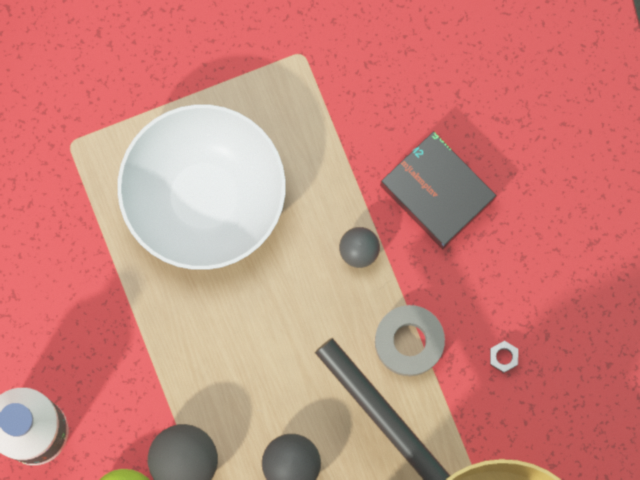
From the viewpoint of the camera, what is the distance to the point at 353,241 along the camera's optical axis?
2139 millimetres

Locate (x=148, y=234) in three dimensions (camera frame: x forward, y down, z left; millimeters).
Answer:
(2149, -5, 165)

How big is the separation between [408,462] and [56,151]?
1.535ft

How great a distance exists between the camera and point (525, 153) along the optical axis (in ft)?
7.195

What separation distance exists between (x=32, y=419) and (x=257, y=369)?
0.813ft

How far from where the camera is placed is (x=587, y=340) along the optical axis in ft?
7.099

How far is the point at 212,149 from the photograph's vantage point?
2.185m

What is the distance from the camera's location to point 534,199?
7.171ft

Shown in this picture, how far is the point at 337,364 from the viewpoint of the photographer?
2.037m

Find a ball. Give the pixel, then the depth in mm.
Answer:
(182,454), 2079 mm

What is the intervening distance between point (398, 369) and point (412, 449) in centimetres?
11.7

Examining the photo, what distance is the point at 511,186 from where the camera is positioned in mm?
2188

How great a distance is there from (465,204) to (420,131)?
92 mm

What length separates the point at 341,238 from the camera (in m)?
2.154

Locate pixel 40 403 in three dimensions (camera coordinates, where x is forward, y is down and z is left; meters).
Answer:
(2.044, 0.149, 0.255)
